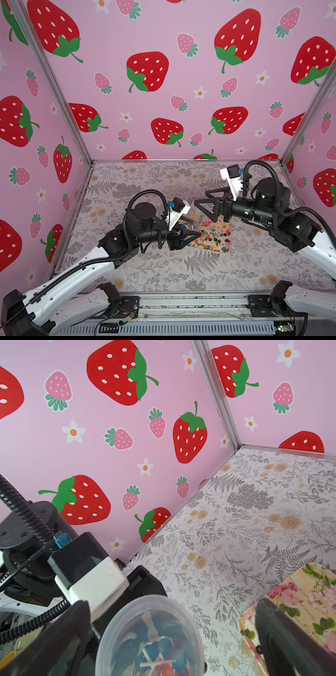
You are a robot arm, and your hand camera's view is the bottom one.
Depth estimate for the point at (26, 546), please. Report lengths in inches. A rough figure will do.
8 in

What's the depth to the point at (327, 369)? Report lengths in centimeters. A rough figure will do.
45 cm

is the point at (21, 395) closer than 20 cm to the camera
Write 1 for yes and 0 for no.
0

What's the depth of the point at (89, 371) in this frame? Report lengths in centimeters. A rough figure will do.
56 cm

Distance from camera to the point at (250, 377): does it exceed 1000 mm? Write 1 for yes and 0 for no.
0

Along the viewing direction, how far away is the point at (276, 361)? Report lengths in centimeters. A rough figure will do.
53 cm

